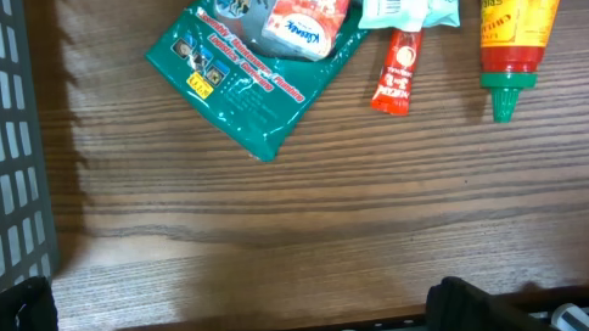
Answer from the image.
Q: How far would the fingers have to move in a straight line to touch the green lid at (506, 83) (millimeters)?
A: 325 millimeters
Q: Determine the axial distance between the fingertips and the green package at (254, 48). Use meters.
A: 0.262 meters
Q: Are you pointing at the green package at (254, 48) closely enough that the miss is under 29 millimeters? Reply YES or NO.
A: YES
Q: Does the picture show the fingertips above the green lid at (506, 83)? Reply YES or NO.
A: NO
